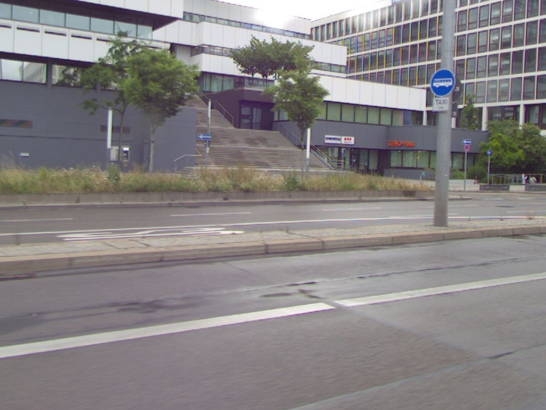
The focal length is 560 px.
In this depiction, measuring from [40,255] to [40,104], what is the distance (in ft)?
112

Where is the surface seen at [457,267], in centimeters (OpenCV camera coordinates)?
(263, 86, 828)

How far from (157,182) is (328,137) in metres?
36.0

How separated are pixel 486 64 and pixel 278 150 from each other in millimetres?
40272

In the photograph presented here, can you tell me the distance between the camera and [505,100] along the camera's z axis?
2913 inches

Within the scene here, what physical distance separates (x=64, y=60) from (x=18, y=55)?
10.5 feet

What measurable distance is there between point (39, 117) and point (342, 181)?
23.2 meters

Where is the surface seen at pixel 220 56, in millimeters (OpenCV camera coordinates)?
(-6800, -18218, 69741)

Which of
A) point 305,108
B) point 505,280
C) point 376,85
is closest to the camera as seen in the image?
point 505,280

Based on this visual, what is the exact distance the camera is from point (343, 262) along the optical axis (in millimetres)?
8467

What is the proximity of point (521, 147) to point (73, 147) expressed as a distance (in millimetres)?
44819

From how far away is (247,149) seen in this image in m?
49.2

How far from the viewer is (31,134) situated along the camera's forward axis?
37.6 metres

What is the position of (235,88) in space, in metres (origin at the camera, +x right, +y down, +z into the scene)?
(-3.90, -11.53, 56.45)

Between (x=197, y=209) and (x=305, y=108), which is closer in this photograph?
(x=197, y=209)

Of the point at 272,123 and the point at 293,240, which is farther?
the point at 272,123

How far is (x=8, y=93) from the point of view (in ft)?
120

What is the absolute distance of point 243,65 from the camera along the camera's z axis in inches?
2507

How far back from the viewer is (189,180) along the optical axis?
22215 millimetres

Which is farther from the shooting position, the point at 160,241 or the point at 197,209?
the point at 197,209

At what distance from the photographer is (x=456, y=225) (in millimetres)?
12333

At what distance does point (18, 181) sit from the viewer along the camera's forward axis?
60.0 feet

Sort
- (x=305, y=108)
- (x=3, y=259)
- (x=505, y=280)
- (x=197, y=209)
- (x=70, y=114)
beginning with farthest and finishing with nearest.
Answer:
(x=70, y=114) → (x=305, y=108) → (x=197, y=209) → (x=505, y=280) → (x=3, y=259)
